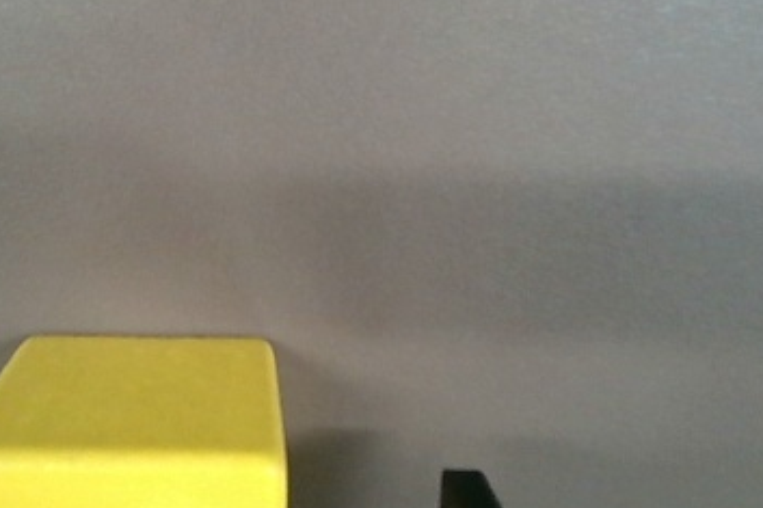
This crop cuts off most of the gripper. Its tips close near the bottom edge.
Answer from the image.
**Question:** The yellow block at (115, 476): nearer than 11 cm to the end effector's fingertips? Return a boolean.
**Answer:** true

